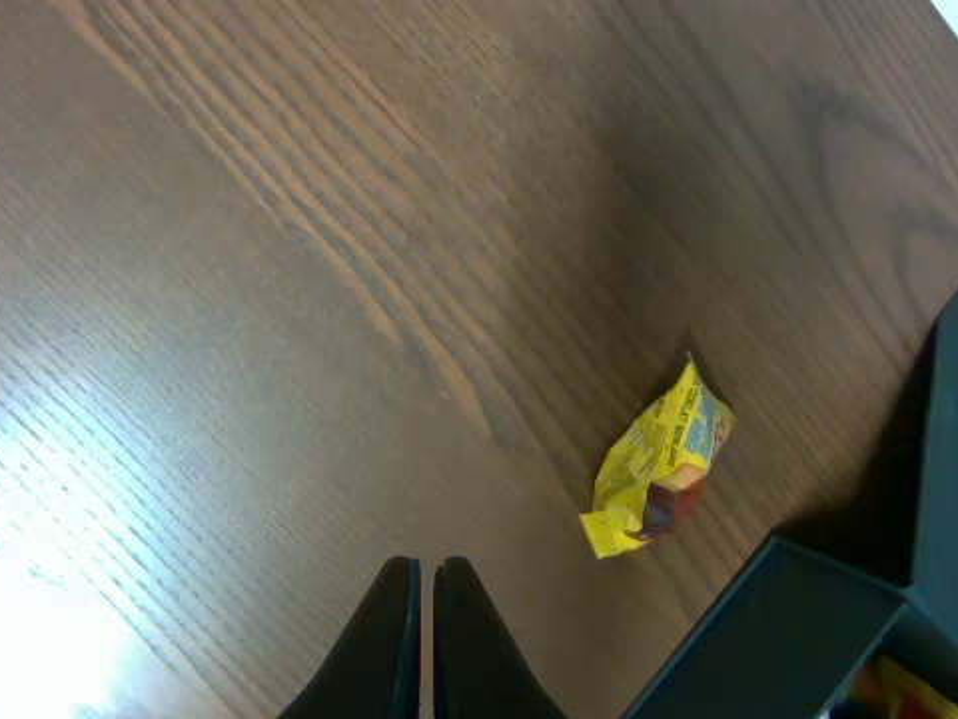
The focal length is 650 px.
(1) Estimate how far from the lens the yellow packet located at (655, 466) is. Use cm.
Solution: 30.2
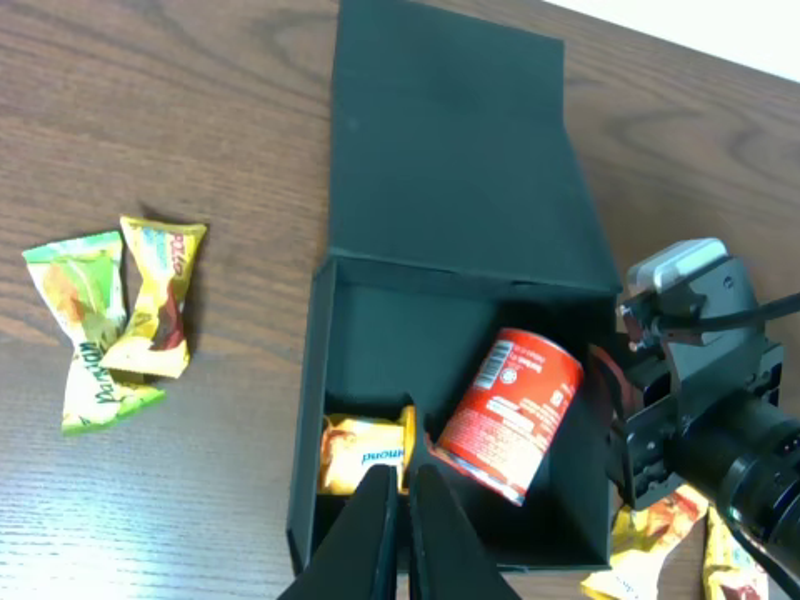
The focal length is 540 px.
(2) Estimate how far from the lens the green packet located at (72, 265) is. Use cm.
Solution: 33.5
